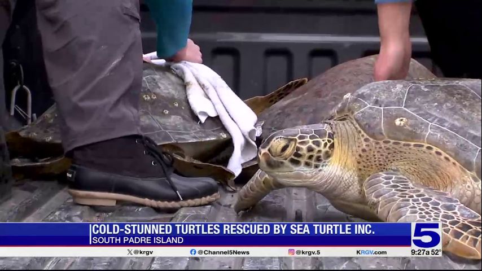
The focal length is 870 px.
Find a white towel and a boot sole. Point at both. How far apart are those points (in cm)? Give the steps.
White towel: at (216, 105), depth ≈ 202.0 cm
Boot sole: at (144, 201), depth ≈ 167.5 cm
Difference in the image plane ≈ 23.6 cm
Depth difference = 202.0 - 167.5 = 34.5 cm
Total distance = √(difference in the image plane² + depth difference²) = √(23.6² + 34.5²) = 41.8 cm
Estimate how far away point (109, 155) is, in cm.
169.5
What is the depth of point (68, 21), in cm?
165.4
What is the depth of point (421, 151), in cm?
162.0
